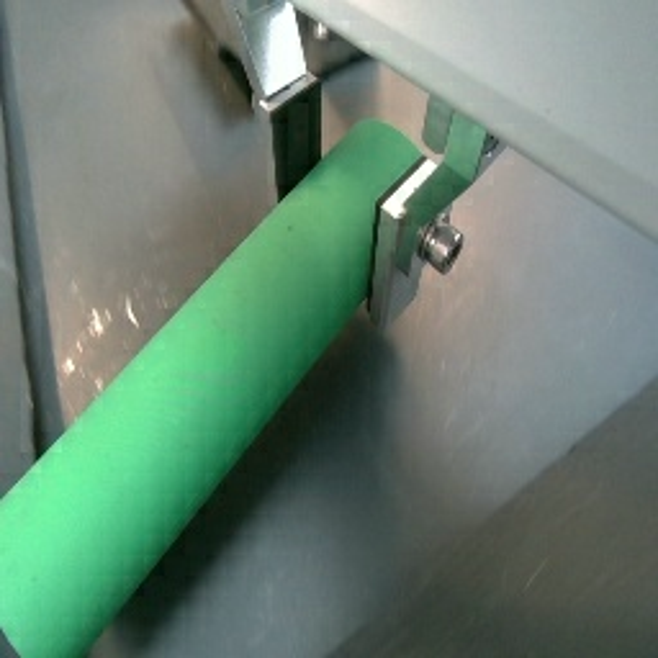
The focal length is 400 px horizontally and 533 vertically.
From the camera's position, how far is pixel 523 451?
0.139 m

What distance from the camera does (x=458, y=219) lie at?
0.190 m

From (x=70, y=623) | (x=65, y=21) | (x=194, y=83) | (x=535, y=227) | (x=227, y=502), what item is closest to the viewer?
(x=70, y=623)

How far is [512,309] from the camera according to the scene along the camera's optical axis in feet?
0.543

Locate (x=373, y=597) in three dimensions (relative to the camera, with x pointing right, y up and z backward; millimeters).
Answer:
(16, -62, -123)

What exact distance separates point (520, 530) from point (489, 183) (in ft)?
0.433

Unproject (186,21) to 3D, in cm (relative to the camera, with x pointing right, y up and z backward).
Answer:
(-10.4, 17.7, -30.5)

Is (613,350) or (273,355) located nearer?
(273,355)

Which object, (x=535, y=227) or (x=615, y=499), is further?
(x=535, y=227)

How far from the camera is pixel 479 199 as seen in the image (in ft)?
0.641

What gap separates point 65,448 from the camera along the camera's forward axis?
110 millimetres

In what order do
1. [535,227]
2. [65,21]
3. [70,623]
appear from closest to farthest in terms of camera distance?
[70,623] < [535,227] < [65,21]

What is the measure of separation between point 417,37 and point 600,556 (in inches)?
3.91

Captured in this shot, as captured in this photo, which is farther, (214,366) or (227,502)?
(227,502)

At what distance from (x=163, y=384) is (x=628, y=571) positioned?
121 mm

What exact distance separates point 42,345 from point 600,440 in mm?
222

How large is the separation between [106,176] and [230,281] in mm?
148

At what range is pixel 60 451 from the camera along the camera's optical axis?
11.0 cm

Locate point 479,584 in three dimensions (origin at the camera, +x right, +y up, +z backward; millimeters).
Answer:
(44, -53, -110)

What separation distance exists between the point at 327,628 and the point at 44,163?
0.816 ft

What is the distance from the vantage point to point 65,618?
0.333 feet

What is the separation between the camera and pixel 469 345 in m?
0.160

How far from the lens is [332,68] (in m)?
0.251
